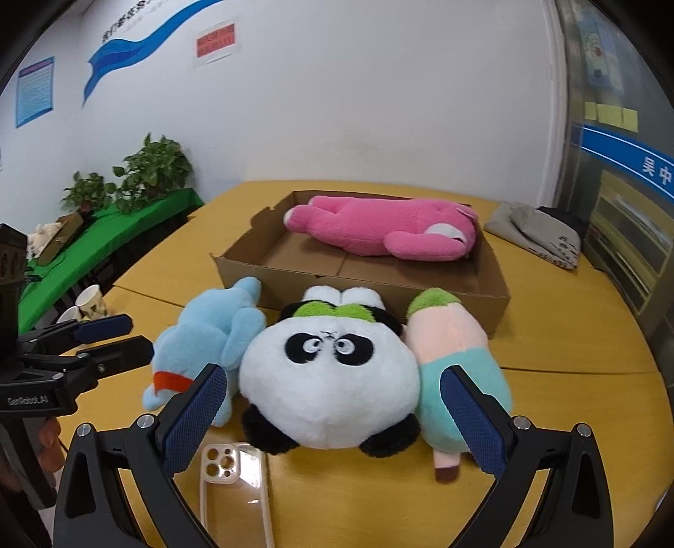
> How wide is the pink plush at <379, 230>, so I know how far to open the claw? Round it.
Close to 11 centimeters.
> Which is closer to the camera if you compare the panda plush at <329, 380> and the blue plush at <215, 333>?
Going with the panda plush.
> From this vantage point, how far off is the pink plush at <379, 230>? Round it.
I'd estimate 46 centimeters.
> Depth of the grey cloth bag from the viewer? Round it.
Somewhere near 54 centimeters.
